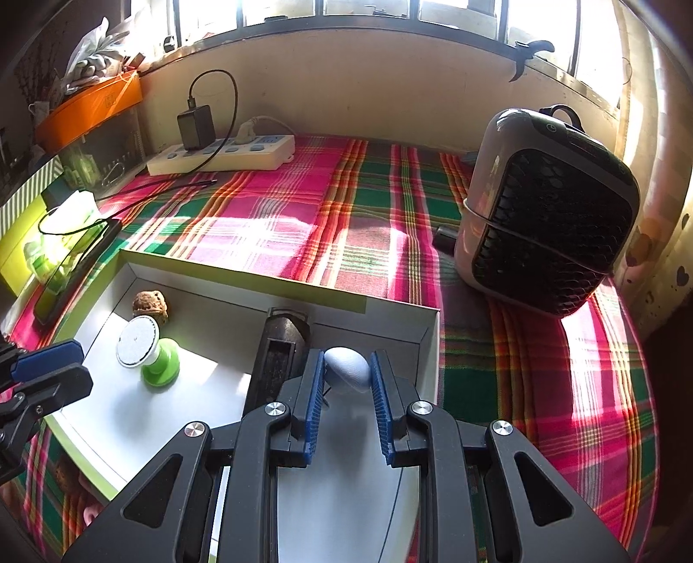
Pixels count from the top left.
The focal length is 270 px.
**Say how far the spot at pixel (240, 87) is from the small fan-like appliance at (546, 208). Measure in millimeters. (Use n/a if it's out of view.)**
Approximately 473 millimetres.

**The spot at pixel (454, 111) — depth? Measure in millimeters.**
Approximately 318 millimetres.

